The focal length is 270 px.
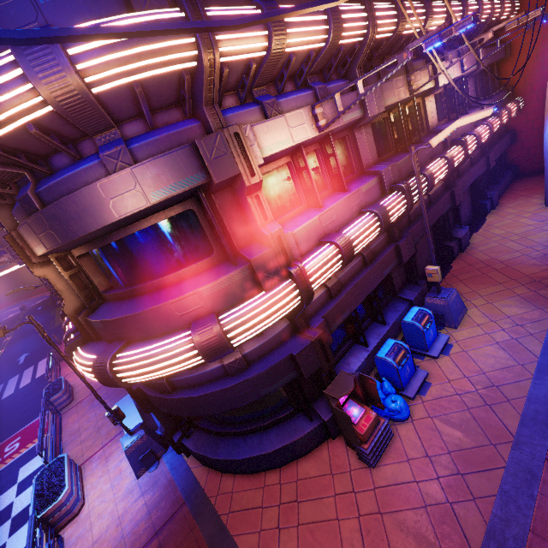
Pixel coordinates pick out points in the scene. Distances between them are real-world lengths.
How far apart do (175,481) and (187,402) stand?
3468 mm

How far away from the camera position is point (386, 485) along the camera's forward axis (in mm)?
5914

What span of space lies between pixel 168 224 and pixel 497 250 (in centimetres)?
1333

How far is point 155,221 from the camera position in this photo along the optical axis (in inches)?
206

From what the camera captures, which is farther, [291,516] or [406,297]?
[406,297]

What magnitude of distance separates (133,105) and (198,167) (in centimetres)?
137

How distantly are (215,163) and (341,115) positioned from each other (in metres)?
3.24

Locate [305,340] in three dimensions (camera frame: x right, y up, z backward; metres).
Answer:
(0.74, -1.57, -6.49)

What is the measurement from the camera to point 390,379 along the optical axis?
7719 millimetres

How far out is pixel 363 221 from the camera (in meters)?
7.18

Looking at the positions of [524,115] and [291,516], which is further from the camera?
[524,115]

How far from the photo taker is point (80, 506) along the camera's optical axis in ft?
27.4

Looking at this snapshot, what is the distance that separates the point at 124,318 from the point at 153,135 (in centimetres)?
355

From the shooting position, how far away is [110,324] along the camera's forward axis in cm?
582

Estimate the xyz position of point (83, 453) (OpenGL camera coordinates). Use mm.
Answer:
(-7339, -6910, -10555)

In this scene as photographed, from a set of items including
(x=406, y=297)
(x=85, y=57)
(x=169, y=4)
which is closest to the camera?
(x=85, y=57)

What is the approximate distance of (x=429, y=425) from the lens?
21.8 ft

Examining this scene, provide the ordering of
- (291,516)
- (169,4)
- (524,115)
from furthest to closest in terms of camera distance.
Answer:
(524,115) > (291,516) > (169,4)

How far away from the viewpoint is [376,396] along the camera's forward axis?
21.0 ft

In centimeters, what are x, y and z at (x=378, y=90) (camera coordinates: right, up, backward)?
(296, 522, -779)

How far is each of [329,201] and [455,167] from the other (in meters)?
7.66

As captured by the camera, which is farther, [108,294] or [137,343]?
[108,294]

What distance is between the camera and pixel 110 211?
4605 millimetres
